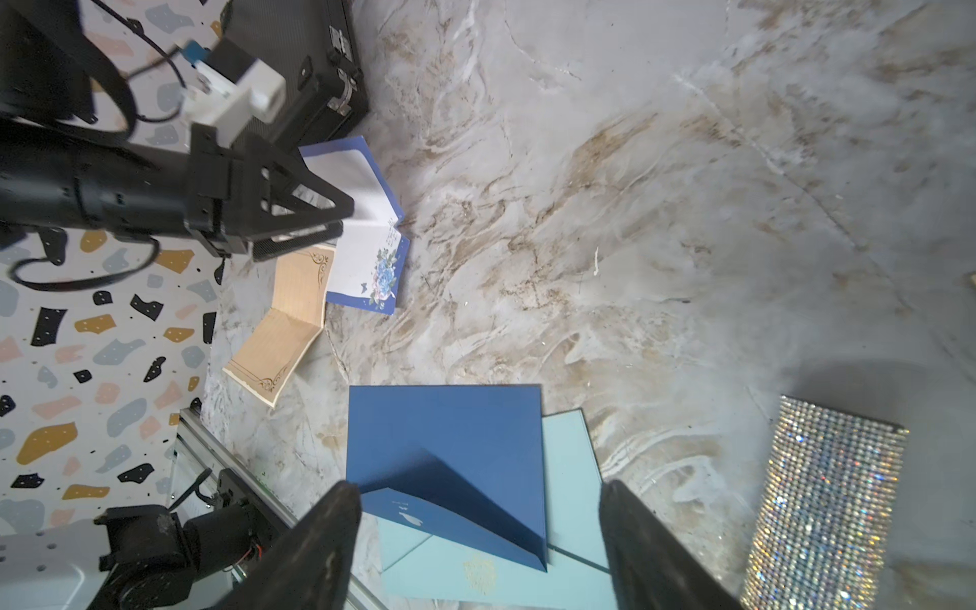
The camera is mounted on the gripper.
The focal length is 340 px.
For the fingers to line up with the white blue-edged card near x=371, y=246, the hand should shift 5 inches to the left.
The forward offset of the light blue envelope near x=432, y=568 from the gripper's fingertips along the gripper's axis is 4 inches.
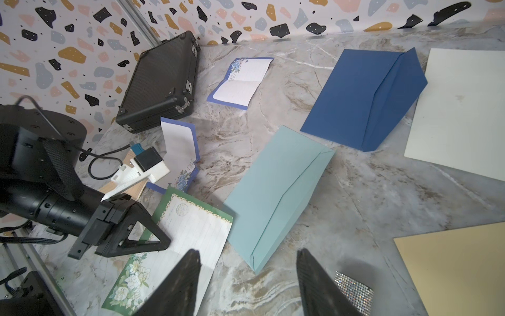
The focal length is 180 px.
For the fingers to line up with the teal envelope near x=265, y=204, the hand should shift 1 inch to the right.
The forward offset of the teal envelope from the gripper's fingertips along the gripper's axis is 7 inches.
